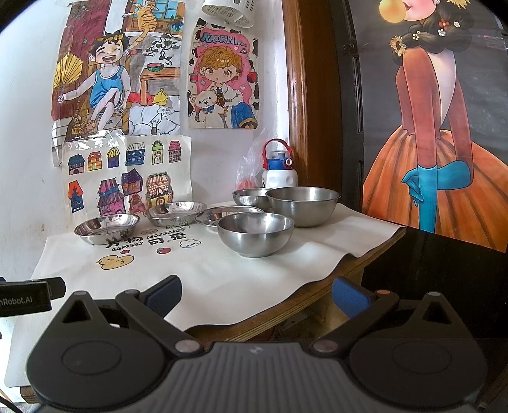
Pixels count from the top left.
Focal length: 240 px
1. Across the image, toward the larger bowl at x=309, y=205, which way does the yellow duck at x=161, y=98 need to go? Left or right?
Right.
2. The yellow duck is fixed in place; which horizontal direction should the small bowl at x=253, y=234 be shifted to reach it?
Left.
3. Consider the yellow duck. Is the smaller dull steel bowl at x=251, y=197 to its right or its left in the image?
Right.
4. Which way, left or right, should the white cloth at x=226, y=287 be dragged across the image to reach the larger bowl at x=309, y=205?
Right.
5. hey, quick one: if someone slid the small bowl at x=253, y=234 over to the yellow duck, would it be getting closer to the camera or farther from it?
Farther.
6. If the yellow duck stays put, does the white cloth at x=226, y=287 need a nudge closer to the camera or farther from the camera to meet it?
Farther.
